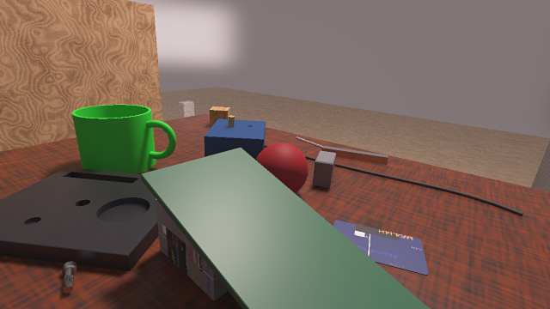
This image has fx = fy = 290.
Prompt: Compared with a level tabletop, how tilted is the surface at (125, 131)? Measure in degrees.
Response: 90 deg

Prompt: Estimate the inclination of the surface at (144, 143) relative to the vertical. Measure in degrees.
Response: 0 deg

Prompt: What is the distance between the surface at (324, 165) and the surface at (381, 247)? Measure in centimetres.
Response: 13cm

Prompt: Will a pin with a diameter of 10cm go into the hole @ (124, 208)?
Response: no

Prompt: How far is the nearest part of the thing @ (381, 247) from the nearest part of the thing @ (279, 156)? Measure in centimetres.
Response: 6cm

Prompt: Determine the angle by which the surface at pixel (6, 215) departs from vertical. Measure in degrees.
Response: 90 deg

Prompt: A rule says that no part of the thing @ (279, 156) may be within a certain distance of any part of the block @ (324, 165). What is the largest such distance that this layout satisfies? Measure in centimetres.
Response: 2cm

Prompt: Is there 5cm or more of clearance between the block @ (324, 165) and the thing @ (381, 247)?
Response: yes

